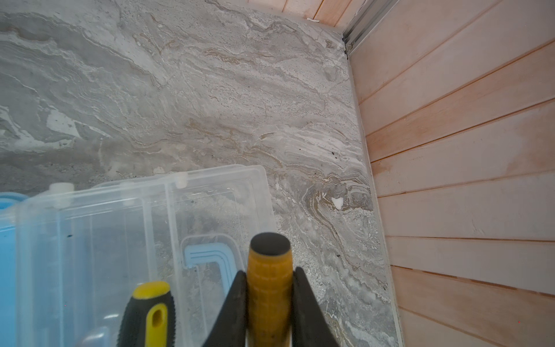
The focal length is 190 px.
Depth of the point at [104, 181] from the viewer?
8.3 inches from the camera.
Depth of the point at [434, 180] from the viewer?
11.8 inches from the camera.
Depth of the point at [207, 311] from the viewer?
8.4 inches from the camera.
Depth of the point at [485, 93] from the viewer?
9.8 inches from the camera.
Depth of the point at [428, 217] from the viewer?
12.1 inches from the camera.
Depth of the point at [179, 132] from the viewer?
9.8 inches from the camera.
